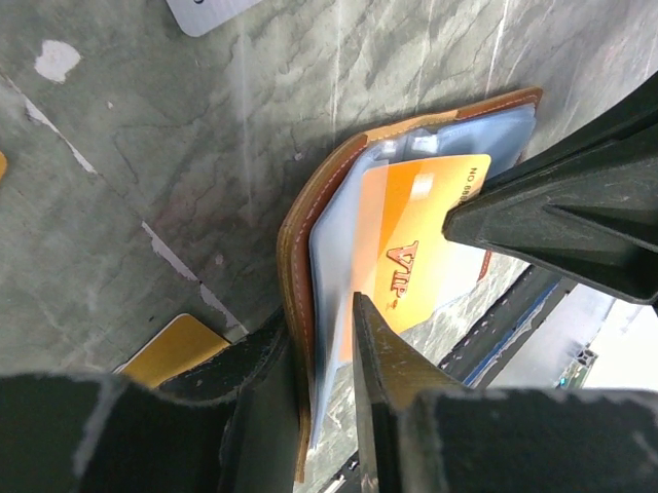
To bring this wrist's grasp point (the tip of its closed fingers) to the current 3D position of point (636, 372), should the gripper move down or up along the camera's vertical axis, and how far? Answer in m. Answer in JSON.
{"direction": "down", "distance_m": 0.206}

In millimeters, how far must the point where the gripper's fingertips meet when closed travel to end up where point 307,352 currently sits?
36

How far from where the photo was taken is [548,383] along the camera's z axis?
0.68 metres

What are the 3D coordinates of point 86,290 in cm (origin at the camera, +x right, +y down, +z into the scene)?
(-5.6, 1.0, 10.4)

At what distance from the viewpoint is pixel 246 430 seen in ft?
0.20

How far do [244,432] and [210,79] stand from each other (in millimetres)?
74

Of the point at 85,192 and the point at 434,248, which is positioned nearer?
the point at 85,192

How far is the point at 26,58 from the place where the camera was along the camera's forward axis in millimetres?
76

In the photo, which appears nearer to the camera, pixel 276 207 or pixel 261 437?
pixel 261 437

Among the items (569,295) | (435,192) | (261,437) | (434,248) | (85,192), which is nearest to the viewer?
(261,437)

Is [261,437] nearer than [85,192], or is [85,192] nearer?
[261,437]

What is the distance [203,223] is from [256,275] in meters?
0.03

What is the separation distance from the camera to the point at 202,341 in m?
0.14

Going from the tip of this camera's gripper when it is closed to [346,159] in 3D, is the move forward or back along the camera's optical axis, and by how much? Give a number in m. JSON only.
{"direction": "back", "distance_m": 0.021}

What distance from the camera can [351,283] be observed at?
0.15 m

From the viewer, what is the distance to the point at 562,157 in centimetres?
15.1

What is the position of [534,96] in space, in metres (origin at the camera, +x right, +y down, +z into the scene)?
(0.088, -0.065, 0.186)

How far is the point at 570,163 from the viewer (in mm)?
147

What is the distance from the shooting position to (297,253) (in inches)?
4.60

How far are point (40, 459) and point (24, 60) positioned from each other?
0.07 m

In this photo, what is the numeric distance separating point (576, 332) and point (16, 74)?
2.222 ft

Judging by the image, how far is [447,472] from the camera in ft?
0.10

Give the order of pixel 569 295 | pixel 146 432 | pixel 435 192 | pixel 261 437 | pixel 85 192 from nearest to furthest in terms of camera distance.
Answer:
pixel 146 432
pixel 261 437
pixel 85 192
pixel 435 192
pixel 569 295

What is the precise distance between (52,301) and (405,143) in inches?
4.22

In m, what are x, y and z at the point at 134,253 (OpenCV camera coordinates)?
(-0.046, 0.002, 0.107)

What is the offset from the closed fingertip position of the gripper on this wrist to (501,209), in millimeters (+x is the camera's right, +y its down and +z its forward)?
(61, -32, 8)

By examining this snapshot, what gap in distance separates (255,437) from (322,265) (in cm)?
5.9
